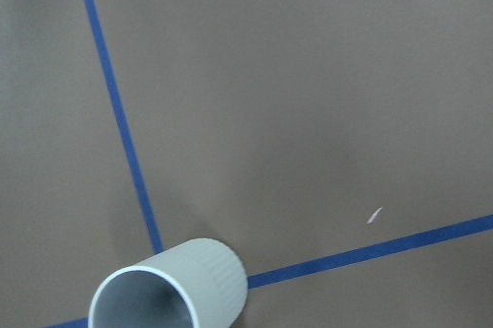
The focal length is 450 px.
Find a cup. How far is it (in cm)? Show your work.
Location: (172, 304)
Edge pixels: (93, 297), (246, 297)
Apparent size = 246 − 93 = 153 px
Actual size ≈ 11.8 cm
Distance = focal length × actual size ÷ apparent size = 450 × 11.8 ÷ 153 = 34.7 cm
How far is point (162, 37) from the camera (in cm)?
40.8
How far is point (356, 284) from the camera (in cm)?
35.8
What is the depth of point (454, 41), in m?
0.341
